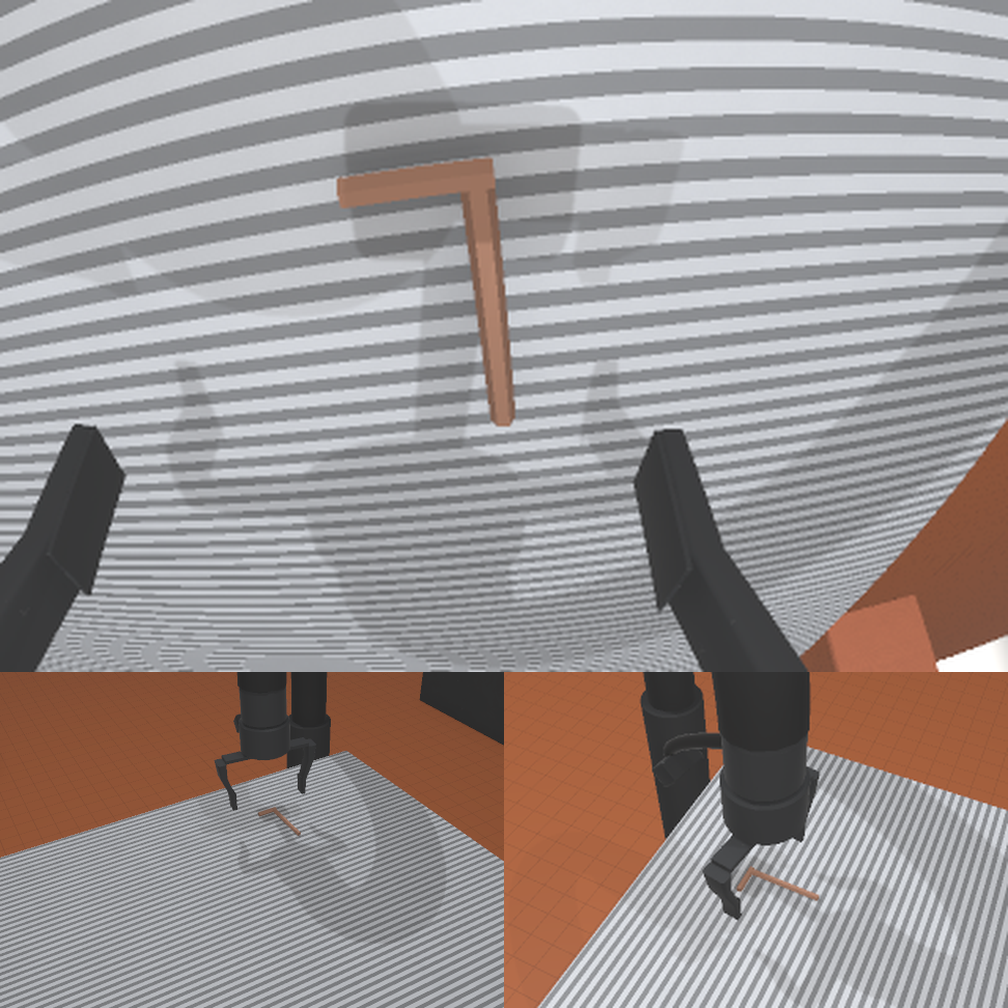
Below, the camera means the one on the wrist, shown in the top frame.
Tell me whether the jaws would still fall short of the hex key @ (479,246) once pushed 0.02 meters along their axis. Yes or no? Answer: yes
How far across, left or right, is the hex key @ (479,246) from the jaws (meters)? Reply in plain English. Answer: Just about 0.023 meters to the right.
